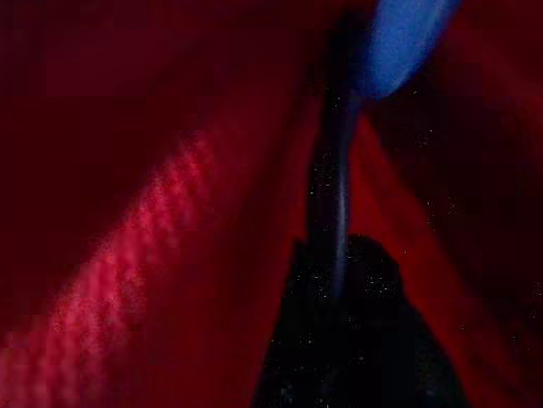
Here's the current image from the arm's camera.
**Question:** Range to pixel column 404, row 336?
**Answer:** Around 64 mm.

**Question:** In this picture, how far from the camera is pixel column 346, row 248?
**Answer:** Maybe 73 mm.

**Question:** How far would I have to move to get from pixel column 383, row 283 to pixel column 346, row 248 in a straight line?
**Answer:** Roughly 9 mm in a straight line.

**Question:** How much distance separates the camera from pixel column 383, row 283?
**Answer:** Approximately 73 mm.

